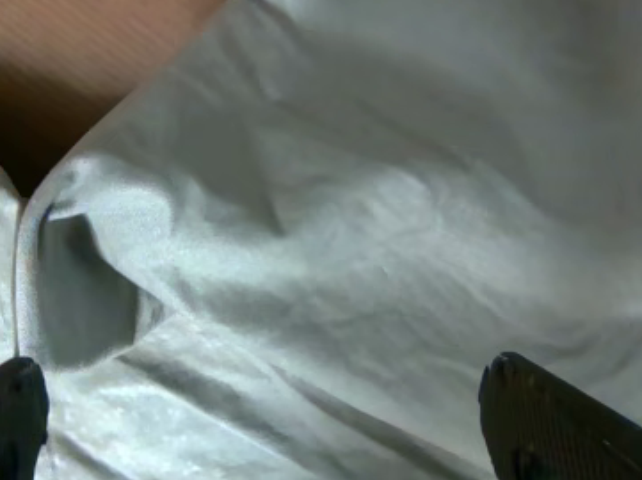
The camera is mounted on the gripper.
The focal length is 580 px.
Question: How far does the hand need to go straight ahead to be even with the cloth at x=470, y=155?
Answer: About 15.1 centimeters

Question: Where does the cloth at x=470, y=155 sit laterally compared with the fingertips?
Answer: Right by 8.7 centimeters

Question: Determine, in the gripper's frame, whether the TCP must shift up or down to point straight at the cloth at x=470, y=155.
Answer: Down

